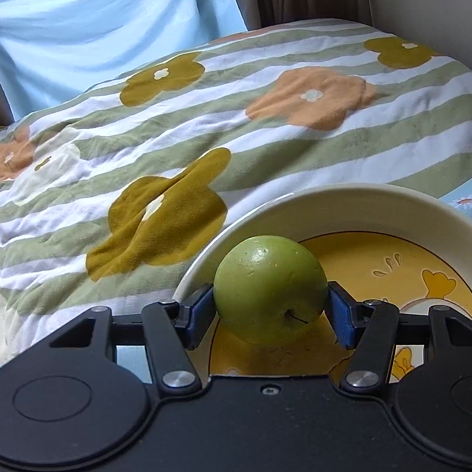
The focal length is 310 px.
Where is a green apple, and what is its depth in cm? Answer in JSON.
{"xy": [271, 288], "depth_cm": 12.3}
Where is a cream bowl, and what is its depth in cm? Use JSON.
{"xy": [359, 205], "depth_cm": 19.1}
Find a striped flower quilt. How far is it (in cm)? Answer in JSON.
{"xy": [192, 130], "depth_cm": 63.8}
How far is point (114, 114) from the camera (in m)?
0.743
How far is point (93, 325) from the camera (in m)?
0.085
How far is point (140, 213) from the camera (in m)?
0.503
